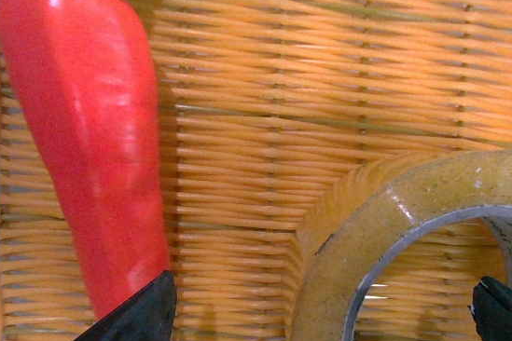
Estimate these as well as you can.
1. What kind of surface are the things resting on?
A woven straw or bamboo mat
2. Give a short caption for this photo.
Gripper view of two items
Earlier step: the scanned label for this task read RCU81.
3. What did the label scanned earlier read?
The label scanned earlier read RCU81.
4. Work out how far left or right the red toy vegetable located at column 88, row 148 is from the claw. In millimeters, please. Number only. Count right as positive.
-67
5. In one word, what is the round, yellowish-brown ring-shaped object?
Tape
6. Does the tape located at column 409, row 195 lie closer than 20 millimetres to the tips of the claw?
no
